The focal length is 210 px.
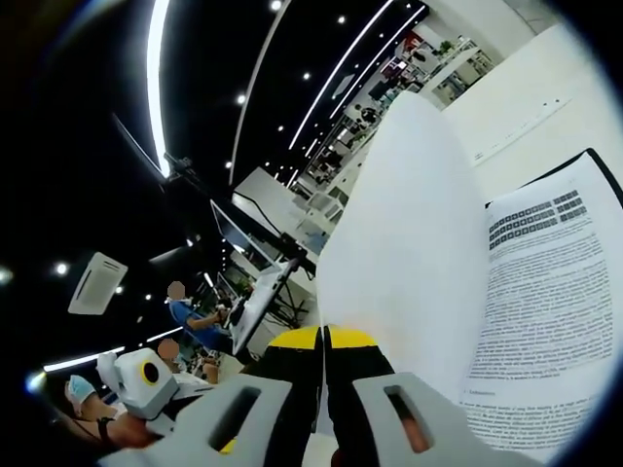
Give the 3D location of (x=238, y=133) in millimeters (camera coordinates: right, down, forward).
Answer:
(-1422, -1841, 3092)

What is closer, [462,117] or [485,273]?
[485,273]

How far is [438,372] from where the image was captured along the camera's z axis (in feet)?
0.431

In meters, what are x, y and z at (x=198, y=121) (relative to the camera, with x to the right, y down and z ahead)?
(-1.808, -1.757, 2.327)

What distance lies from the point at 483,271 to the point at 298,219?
4.414m

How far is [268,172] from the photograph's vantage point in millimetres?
5147

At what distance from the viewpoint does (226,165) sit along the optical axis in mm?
3811

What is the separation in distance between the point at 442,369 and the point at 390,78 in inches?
205.62

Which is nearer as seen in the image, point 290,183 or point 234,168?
point 234,168

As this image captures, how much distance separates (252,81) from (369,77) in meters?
4.410

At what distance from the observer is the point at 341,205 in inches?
124.08

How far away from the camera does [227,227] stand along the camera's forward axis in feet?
1.757

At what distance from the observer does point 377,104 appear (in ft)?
14.914

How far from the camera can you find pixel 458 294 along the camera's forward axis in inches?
6.50

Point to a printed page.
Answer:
[545,293]

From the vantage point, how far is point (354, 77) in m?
4.675

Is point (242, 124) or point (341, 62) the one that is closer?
point (242, 124)

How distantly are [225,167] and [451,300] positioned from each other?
455.9 cm
